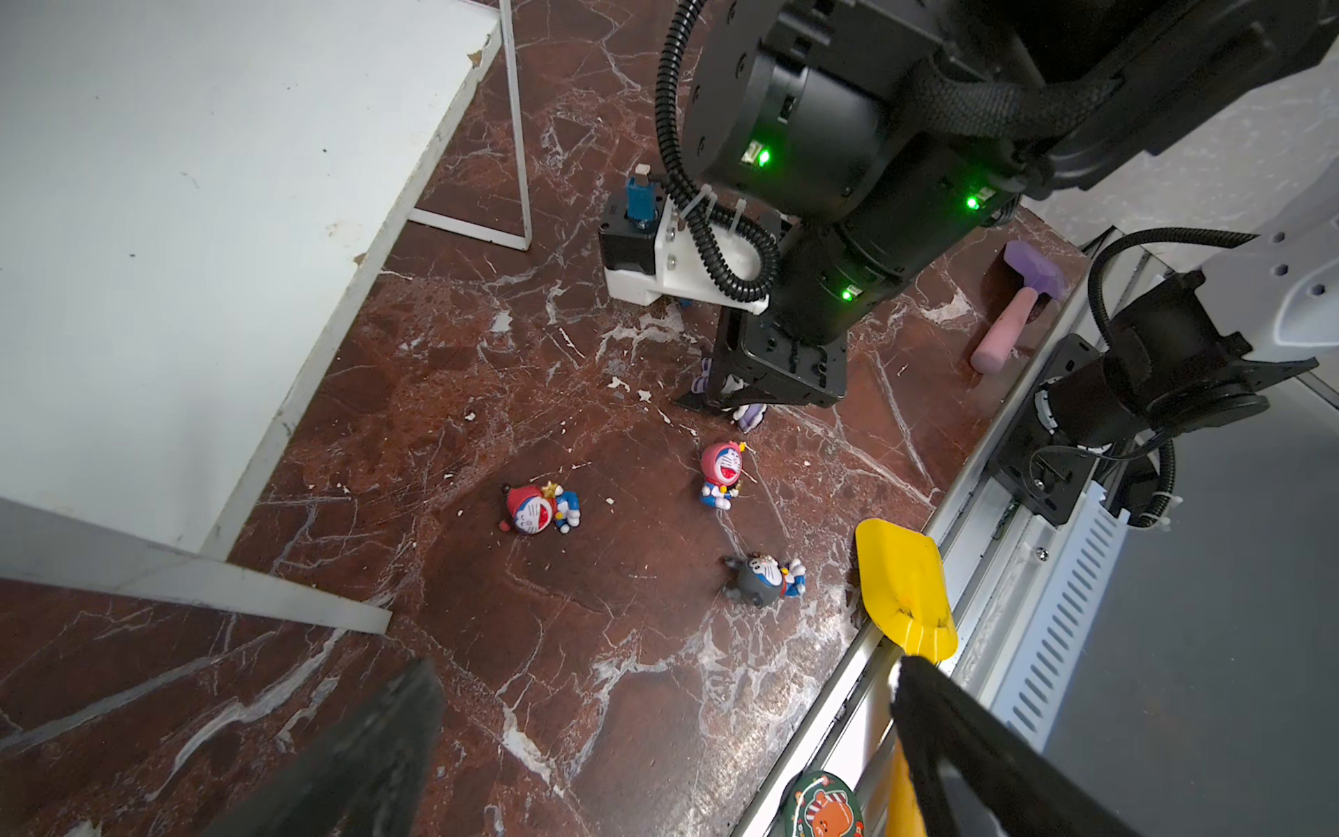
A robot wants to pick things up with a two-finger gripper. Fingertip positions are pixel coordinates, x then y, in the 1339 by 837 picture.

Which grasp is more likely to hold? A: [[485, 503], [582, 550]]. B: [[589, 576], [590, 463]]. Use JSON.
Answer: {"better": "A", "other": "slips"}

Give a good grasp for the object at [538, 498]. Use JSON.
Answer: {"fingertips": [[538, 555], [545, 478]]}

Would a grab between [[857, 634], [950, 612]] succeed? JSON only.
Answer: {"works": true}

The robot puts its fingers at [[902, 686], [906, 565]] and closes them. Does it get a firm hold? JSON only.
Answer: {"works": false, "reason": "slips"}

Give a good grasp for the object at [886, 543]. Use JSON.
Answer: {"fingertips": [[842, 565], [957, 609]]}

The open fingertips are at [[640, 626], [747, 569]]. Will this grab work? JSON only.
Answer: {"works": false, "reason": "finger_hits_object"}

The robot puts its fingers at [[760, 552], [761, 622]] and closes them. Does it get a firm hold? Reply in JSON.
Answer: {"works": true}

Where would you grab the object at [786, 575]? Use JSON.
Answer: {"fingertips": [[761, 545], [762, 629]]}

